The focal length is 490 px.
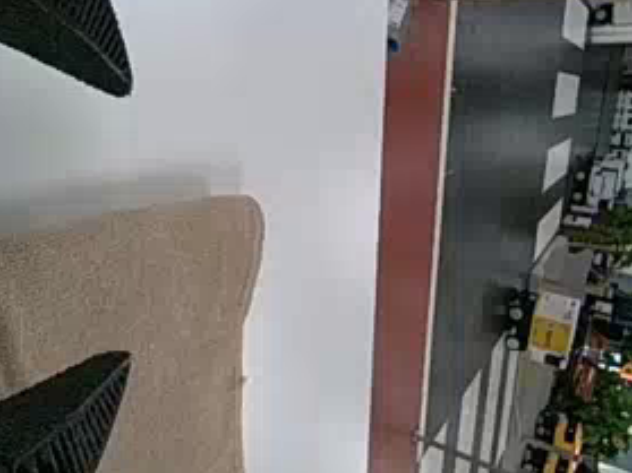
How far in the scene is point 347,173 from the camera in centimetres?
48.9

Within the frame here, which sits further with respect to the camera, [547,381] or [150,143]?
[547,381]

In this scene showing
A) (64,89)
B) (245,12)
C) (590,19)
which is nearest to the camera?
(64,89)

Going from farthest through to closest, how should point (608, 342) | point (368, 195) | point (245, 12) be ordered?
1. point (608, 342)
2. point (368, 195)
3. point (245, 12)

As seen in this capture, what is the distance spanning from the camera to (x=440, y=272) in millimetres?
3428

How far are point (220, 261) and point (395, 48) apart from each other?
74.21 inches

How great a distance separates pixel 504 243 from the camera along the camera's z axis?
4826 mm

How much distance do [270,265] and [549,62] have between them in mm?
5793

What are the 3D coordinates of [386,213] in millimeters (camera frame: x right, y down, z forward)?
(376, -122, 2616)

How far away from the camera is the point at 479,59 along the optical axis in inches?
132.58

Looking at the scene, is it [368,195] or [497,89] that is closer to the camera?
[368,195]

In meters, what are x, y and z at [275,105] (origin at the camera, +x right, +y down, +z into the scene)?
(-0.032, -0.104, 0.387)

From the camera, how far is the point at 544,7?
470.6 centimetres

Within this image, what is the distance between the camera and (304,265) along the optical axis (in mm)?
461

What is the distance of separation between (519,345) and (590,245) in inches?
129.37

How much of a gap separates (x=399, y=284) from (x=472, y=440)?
9.456 ft

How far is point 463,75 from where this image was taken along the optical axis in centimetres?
317.5

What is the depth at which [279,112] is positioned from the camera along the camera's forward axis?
0.392 metres

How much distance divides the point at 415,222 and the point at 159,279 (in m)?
2.712

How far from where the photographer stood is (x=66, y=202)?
0.875 ft

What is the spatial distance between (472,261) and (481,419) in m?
2.048

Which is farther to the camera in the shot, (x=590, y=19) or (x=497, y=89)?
(x=590, y=19)

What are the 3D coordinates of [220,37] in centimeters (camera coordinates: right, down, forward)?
(-6.4, -13.5, 32.9)
